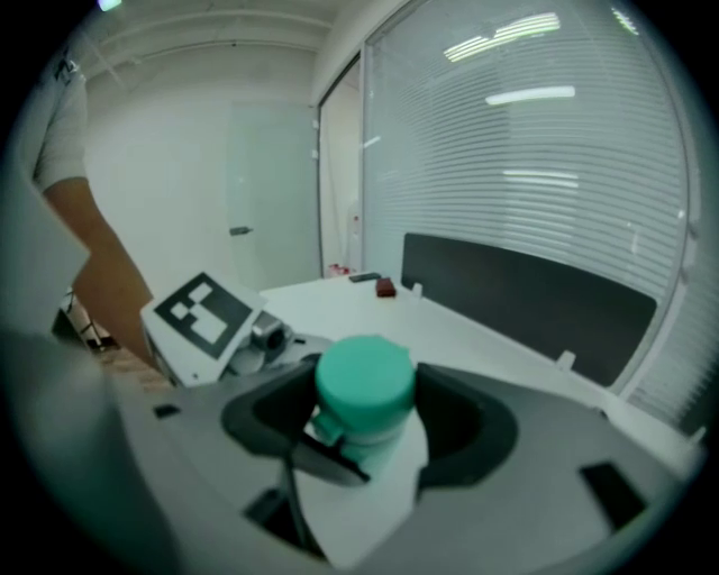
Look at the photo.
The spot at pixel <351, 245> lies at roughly 2271 millimeters from the camera.
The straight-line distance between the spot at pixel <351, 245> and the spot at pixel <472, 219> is 1900 millimeters.
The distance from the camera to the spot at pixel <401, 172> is 665 millimeters.
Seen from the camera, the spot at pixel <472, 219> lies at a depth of 465 millimeters.
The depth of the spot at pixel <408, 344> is 420 millimeters.
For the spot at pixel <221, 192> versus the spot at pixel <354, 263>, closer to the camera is the spot at pixel <221, 192>.
